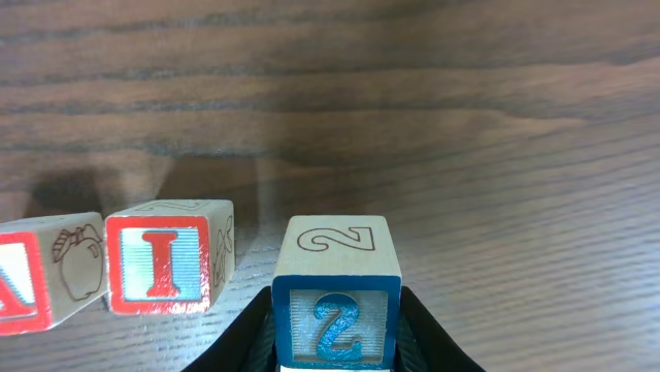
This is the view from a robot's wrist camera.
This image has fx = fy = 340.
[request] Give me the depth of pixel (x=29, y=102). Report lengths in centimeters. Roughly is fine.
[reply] 12cm
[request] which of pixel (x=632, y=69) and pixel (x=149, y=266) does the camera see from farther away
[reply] pixel (x=632, y=69)
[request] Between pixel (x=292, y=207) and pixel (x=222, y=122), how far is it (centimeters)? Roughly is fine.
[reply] 4cm
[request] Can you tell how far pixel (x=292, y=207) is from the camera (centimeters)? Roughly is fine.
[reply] 13cm
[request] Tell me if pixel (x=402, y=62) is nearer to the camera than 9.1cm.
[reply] no
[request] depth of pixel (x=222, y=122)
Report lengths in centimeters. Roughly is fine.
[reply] 12cm
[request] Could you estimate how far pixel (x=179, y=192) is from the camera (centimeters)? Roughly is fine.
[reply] 13cm
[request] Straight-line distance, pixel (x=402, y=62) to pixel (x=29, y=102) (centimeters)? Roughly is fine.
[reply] 14cm
